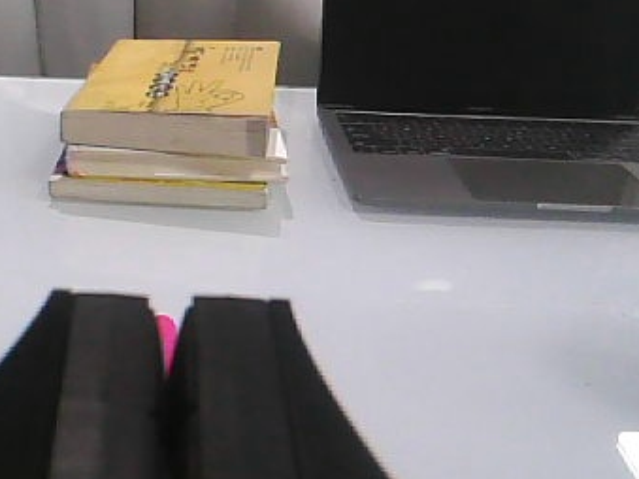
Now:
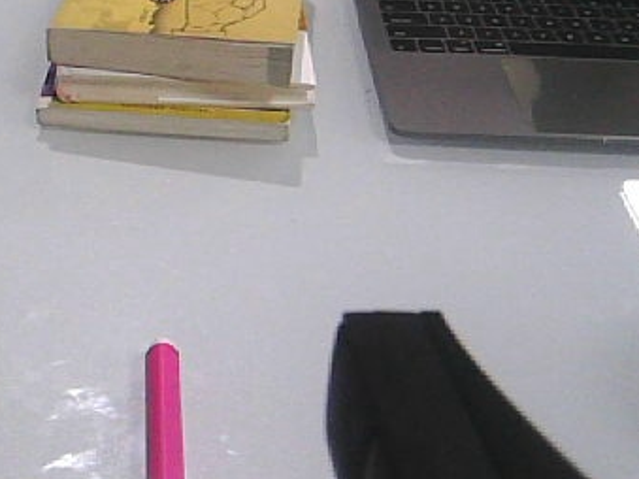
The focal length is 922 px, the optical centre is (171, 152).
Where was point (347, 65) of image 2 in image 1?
[316, 165]
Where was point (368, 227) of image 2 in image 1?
[339, 261]
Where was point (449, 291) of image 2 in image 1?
[413, 302]
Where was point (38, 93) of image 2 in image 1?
[50, 173]
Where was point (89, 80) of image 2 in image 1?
[96, 156]
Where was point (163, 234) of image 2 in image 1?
[160, 265]
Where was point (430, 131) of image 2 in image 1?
[389, 199]
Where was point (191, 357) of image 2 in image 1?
hidden
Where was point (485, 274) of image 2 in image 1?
[442, 290]
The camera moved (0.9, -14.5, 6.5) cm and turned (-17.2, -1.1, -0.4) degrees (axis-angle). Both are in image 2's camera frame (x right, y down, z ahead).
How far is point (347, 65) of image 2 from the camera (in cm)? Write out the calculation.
Same point in image 1: (316, 165)
Lens distortion: small
With the camera's turn undone = (316, 165) rotated by (17.2, 1.1, 0.4) degrees = (342, -119)
Shift in y = -119 - 65 = -184 px
Pixels from centre = -119 - 152 = -271 px
Depth = (focal length * move down - pixels from centre * move ahead) / shift = (922 * (-14.5) - (-271) * 6.5) / (-184) = (-13369 - (-1761.5)) / (-184) = -11607.5 / (-184) = 63.1 cm
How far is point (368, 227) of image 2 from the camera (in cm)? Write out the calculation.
Same point in image 1: (339, 261)
Lens distortion: small
With the camera's turn undone = (339, 261) rotated by (17.2, 1.1, 0.4) degrees = (359, -17)
Shift in y = -17 - 227 = -244 px
Pixels from centre = -17 - 152 = -169 px
Depth = (focal length * move down - pixels from centre * move ahead) / shift = (922 * (-14.5) - (-169) * 6.5) / (-244) = (-13369 - (-1098.5)) / (-244) = -12270.5 / (-244) = 50.3 cm
